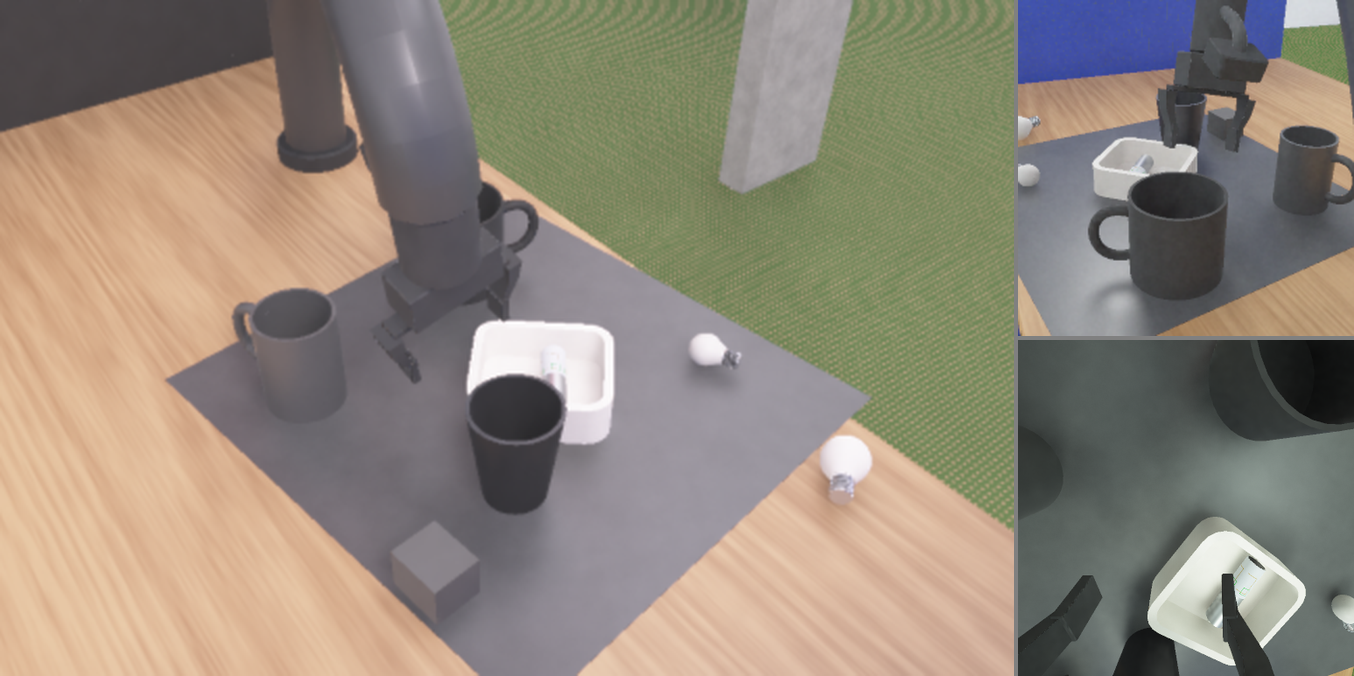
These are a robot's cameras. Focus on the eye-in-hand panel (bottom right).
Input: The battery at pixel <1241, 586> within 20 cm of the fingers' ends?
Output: Yes.
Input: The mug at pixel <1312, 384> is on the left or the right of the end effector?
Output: Right.
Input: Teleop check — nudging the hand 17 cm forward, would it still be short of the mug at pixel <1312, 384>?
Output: No.
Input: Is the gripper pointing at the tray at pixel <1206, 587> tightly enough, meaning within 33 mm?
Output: No.
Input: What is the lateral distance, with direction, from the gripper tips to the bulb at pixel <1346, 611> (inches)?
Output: Right 7.0 in.
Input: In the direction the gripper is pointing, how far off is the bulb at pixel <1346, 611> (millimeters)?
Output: 53 mm.
